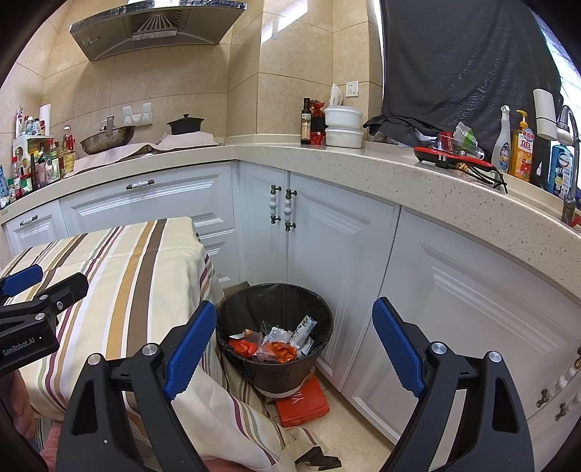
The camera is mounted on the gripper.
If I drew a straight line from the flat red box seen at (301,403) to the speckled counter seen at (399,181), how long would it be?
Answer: 68.4 cm
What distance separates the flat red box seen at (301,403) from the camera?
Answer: 58.5 cm
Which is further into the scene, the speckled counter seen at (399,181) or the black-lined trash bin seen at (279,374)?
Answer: the black-lined trash bin
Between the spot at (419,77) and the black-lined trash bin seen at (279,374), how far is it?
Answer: 119.2 cm
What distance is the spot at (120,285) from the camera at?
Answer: 28.0 cm
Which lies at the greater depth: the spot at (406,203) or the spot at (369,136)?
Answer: the spot at (369,136)
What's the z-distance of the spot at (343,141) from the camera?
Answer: 88.7 cm
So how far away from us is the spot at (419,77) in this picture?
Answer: 66.2 cm
